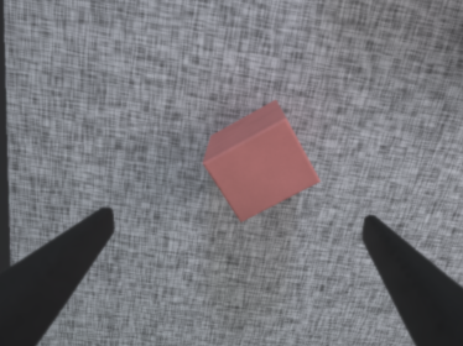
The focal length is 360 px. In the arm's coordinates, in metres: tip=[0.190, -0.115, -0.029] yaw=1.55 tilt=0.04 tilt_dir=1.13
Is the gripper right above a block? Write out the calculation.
Block: at (258, 162)
Going straight down, the gripper lands at: (238, 187)
Error right in the picture ≈ 0.010 m
Error up in the picture ≈ 0.014 m
Picture right, in the arm's axes = (cos(yaw), sin(yaw)) = (cos(1.55), sin(1.55)) = (0.021, 1.000)
Picture up, in the arm's axes = (-sin(yaw), cos(yaw)) = (-1.000, 0.021)
Move = error right * picture right + error up * picture up = 0.010 * (0.021, 1.000) + 0.014 * (-1.000, 0.021) = (-0.014, 0.010) m
Target = tip + move = (0.190, -0.115) + (-0.014, 0.010) = (0.176, -0.105) m
Distance to move = sqrt((-0.014)^2 + 0.010^2) = 0.017 m
Lined up (within 0.02 m)? 0.017 < 0.02, so yes
